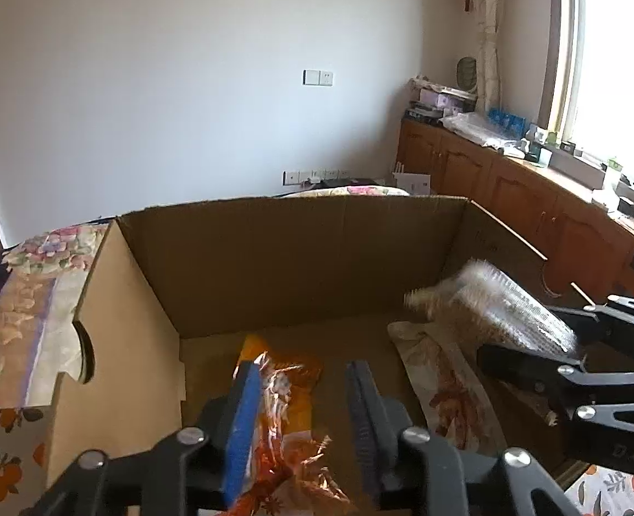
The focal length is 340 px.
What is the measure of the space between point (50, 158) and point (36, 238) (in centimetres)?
87.8

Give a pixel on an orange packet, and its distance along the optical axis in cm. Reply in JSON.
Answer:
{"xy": [280, 371], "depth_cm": 24.4}

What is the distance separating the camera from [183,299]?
0.255 meters

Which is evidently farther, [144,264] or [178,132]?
[178,132]

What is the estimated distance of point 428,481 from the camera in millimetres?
56

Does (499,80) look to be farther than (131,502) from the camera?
Yes

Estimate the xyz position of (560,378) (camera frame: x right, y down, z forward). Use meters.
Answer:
(0.096, 0.044, 0.101)

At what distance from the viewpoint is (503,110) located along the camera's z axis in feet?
5.384

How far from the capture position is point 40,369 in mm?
444

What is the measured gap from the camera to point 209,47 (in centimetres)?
139.8

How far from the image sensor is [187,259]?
239 mm

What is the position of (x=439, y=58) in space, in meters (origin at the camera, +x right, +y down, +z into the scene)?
(0.806, -1.323, 1.843)

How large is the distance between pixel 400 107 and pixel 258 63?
3.040 feet

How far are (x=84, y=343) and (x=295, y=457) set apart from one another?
0.460ft

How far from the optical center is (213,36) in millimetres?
1371

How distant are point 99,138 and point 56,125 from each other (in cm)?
27.1

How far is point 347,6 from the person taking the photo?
1499 millimetres

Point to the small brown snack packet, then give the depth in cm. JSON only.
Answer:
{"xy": [313, 476], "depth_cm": 17.0}

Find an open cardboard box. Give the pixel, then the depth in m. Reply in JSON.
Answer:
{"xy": [296, 256], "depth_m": 0.267}

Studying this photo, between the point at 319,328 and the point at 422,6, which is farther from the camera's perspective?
the point at 422,6
